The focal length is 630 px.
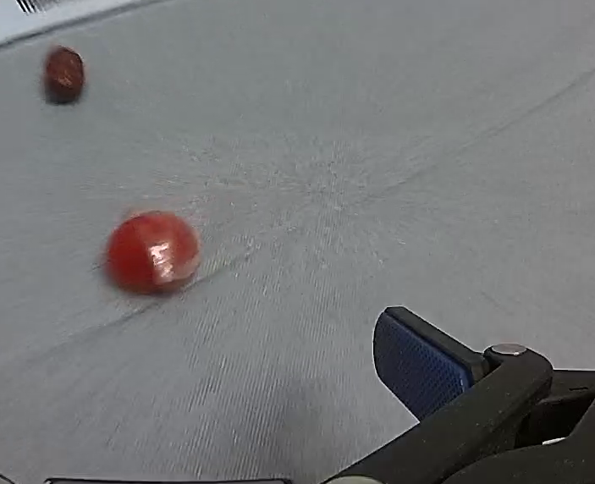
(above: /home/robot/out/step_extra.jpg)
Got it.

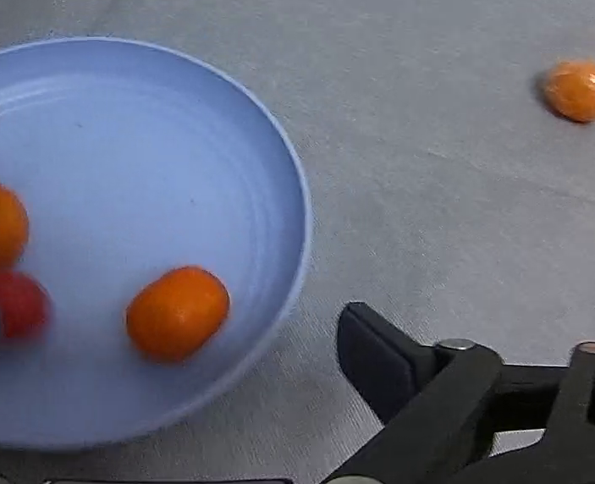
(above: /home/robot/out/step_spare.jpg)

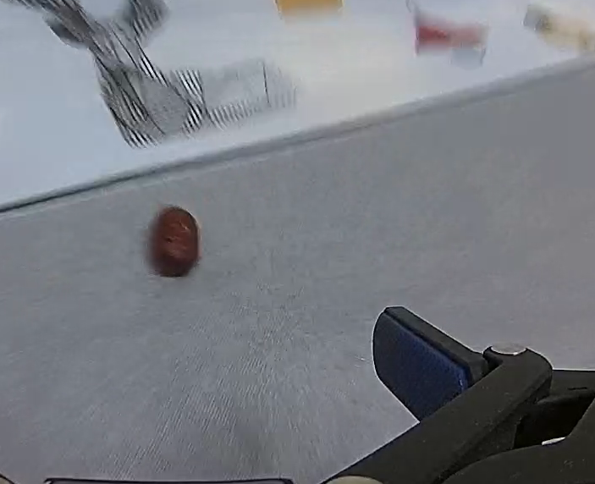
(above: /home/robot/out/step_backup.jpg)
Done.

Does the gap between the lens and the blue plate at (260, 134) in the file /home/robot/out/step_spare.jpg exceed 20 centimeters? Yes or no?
Yes.
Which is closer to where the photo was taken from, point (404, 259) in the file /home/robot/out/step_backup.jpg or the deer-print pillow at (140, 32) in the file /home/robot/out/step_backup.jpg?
point (404, 259) in the file /home/robot/out/step_backup.jpg
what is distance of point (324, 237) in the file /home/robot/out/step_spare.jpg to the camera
I'd estimate 27.1 centimeters.
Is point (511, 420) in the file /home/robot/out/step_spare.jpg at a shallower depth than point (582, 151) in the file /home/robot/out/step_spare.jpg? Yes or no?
Yes.
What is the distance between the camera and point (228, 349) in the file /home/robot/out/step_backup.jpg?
The depth is 24.5 centimeters.
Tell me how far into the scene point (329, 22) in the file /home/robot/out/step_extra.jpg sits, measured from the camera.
I'd estimate 35.8 centimeters.
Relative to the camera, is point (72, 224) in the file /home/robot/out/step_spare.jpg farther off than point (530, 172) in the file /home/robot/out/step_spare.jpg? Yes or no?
No.
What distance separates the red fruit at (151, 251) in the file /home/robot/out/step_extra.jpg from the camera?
I'd estimate 21.5 centimeters.
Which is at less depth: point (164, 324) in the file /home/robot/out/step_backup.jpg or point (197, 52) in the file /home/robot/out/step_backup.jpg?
The closer one is point (164, 324) in the file /home/robot/out/step_backup.jpg.
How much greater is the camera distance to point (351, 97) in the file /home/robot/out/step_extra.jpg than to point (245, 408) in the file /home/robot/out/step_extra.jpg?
11.4 centimeters farther.
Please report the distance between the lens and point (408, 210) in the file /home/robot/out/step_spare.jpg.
28.3 centimeters from the camera.
